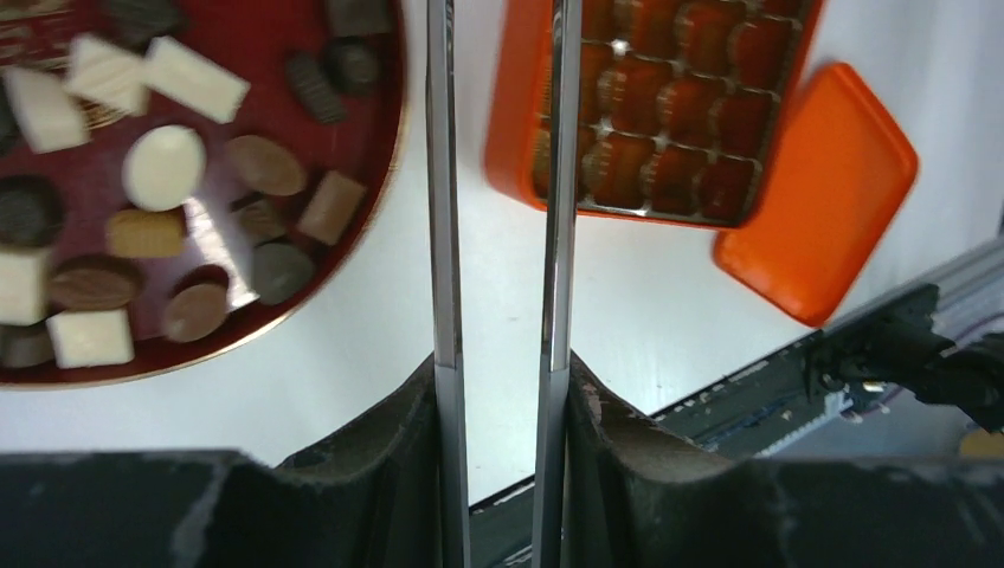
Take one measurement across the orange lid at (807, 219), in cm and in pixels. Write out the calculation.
Physical span ≈ 18.7 cm
Edge pixels: (761, 295), (880, 102)
Span in pixels = √((880 - 761)² + (295 - 102)²) = 227 px
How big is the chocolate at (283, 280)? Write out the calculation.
Physical span ≈ 3.1 cm
Edge pixels: (283, 243), (283, 301)
Span in pixels = 301 - 243 = 58 px
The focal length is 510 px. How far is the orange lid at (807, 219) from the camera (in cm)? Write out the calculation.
Distance = focal length · physical span / span in pixels = 510 · 18.7 / 227 = 42.0 cm
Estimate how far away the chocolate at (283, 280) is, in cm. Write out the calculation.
Distance = focal length · physical span / span in pixels = 510 · 3.1 / 58 = 27.3 cm
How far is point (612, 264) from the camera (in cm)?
38.0
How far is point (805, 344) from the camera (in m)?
0.514
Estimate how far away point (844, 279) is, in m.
0.495
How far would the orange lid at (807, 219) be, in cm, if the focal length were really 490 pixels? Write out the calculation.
Distance = focal length · physical span / span in pixels = 490 · 18.7 / 227 = 40.4 cm
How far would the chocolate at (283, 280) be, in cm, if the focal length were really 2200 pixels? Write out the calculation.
Distance = focal length · physical span / span in pixels = 2200 · 3.1 / 58 = 117.6 cm
